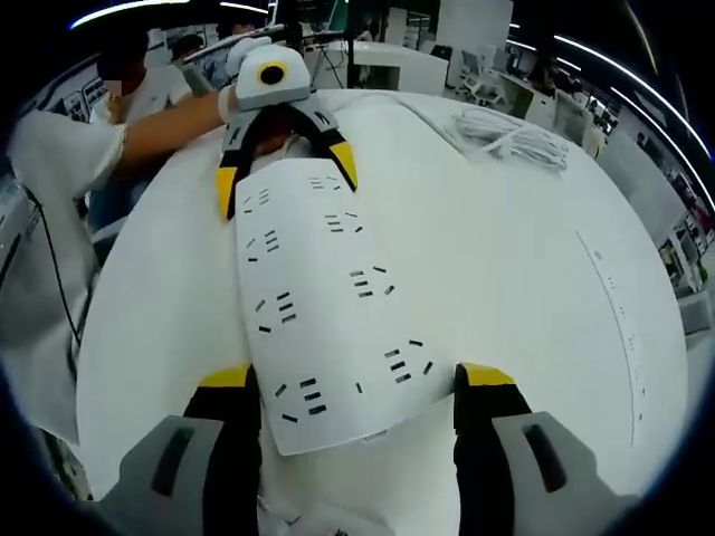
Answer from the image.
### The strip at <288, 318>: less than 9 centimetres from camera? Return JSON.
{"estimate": false}

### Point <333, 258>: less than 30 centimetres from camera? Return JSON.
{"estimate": true}

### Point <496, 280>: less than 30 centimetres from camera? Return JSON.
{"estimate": true}

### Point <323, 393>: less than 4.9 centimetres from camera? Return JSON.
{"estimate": false}

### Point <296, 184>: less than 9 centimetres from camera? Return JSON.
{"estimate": false}

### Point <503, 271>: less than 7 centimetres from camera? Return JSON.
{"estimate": false}

